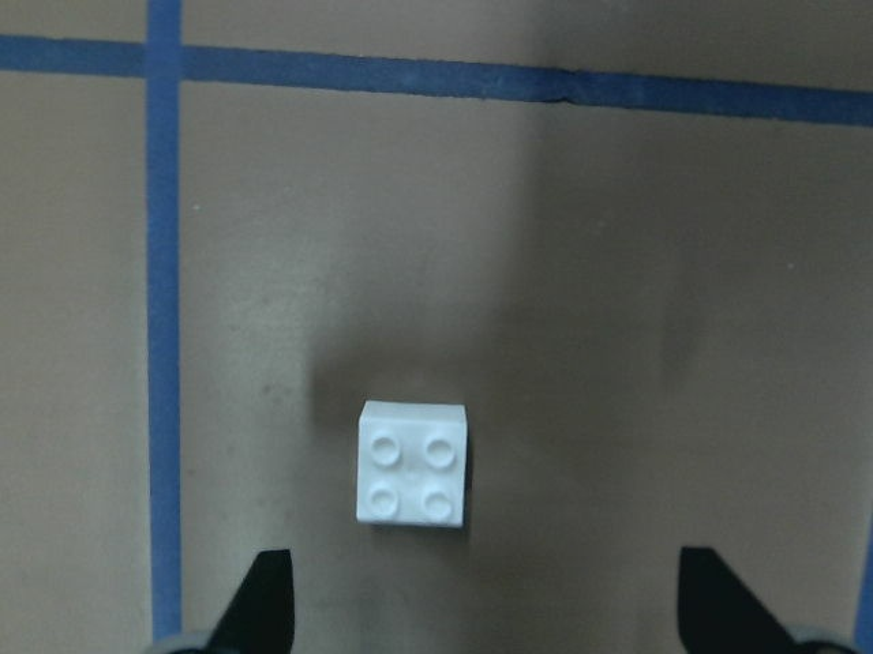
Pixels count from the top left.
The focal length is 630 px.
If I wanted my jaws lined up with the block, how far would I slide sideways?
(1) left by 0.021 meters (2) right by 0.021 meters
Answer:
(1) left by 0.021 meters
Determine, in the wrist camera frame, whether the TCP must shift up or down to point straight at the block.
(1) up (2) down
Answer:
(1) up
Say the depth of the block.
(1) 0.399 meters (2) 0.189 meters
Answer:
(2) 0.189 meters
